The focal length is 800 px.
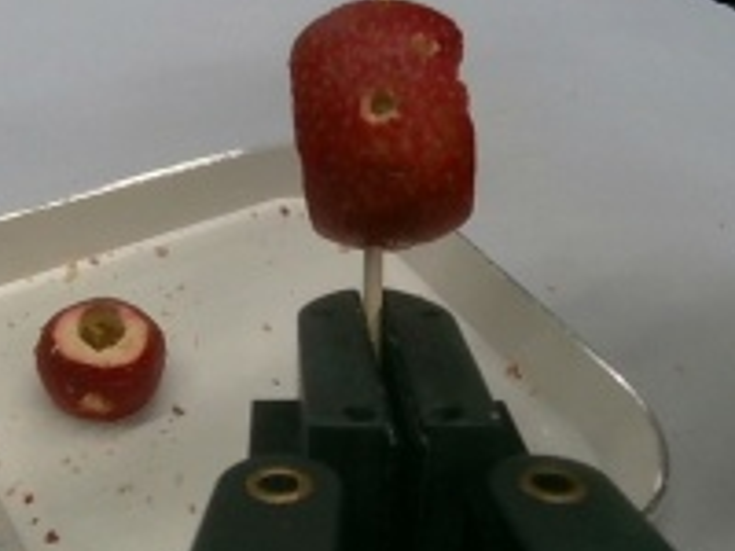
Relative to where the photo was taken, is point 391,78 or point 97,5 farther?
point 97,5

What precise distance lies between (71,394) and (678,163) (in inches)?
10.36

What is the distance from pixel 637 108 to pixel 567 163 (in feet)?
0.23

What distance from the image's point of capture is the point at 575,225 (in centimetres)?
29.0

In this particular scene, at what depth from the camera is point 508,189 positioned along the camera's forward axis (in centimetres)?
29.8

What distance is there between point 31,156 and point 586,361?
0.589ft

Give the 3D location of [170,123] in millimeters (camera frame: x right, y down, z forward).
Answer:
(-70, -54, 279)

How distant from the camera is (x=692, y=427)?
0.756ft

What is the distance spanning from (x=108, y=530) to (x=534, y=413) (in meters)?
0.11

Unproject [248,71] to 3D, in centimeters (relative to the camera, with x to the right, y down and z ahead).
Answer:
(-4.8, -8.0, 31.6)

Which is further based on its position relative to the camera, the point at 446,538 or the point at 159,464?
the point at 159,464

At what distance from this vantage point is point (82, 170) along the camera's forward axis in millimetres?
249

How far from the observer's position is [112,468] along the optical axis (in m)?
0.17

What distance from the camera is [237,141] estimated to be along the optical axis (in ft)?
0.92

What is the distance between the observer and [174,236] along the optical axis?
0.765 feet

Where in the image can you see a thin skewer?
(373, 281)

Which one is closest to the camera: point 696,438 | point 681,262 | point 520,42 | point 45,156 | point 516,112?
point 696,438

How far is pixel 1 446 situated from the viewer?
17.0 centimetres
